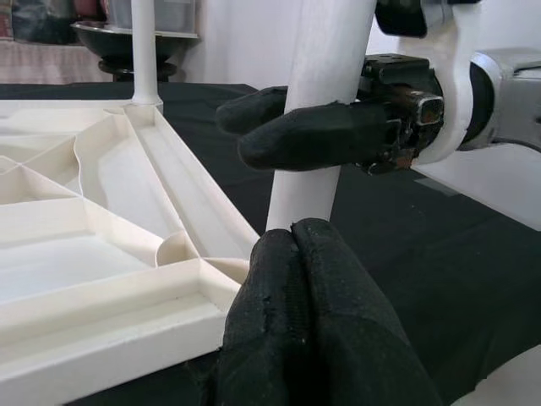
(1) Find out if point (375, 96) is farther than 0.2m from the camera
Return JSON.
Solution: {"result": false}
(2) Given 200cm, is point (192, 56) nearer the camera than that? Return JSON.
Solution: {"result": true}
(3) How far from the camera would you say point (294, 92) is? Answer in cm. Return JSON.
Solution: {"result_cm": 16.1}
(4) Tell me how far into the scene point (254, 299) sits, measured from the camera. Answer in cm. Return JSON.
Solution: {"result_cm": 6.5}
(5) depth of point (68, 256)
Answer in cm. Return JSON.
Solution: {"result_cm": 24.9}
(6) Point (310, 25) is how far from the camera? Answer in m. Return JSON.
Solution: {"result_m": 0.146}
